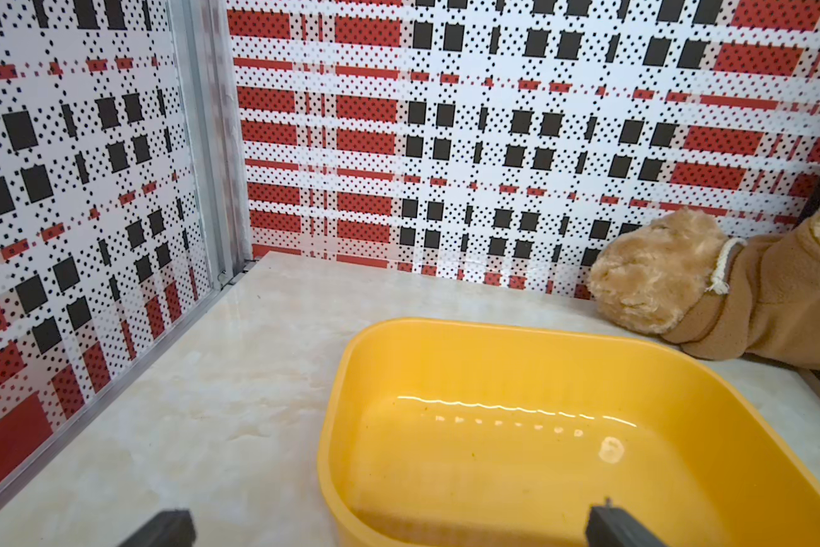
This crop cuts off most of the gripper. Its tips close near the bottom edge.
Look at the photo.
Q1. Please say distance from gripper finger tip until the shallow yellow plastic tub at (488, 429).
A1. The gap is 23.4 centimeters.

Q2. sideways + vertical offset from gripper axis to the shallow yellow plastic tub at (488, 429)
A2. Move the gripper 7.5 centimeters right and 13.8 centimeters down.

